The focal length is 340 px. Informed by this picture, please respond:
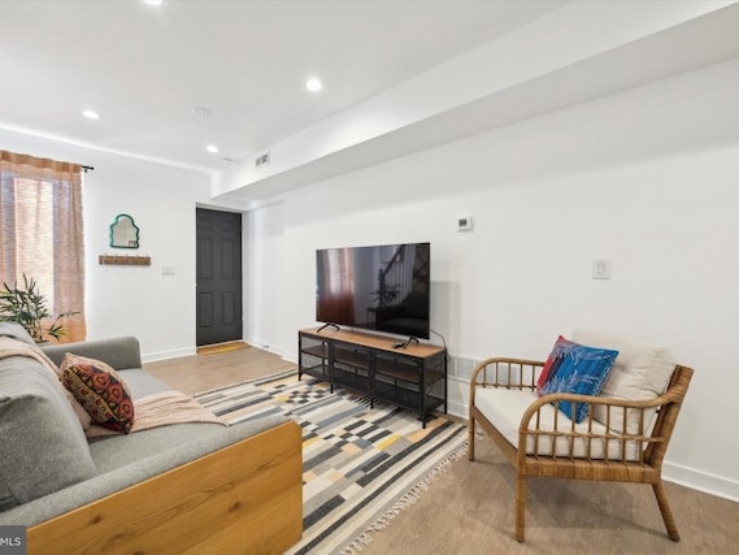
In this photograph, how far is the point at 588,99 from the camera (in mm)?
2257

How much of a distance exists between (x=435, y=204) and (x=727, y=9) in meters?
1.81

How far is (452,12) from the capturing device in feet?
6.21

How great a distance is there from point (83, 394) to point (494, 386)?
7.21ft

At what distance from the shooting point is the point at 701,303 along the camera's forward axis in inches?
77.5

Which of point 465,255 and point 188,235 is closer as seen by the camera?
point 465,255

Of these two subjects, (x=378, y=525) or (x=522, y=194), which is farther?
(x=522, y=194)

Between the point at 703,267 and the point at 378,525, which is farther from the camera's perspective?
the point at 703,267

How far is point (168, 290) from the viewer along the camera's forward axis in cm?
443

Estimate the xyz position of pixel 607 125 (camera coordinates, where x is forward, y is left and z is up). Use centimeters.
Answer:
(223, -147, 95)

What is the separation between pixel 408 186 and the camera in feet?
10.4

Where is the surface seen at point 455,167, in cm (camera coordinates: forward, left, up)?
(287, -70, 91)

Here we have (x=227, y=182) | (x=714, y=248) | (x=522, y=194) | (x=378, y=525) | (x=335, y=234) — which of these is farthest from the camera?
(x=227, y=182)

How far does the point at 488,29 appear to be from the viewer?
203cm

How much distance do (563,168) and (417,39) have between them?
1.26 m

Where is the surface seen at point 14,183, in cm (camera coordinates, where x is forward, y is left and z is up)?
(322, 352, 93)

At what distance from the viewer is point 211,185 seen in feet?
15.8

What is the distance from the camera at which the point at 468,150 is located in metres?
2.79

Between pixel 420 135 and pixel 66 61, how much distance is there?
251cm

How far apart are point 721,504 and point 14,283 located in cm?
552

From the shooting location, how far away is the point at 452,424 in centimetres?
269

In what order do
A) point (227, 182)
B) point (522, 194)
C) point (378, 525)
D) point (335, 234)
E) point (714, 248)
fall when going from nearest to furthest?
point (378, 525), point (714, 248), point (522, 194), point (335, 234), point (227, 182)

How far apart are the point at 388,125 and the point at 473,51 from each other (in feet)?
2.37
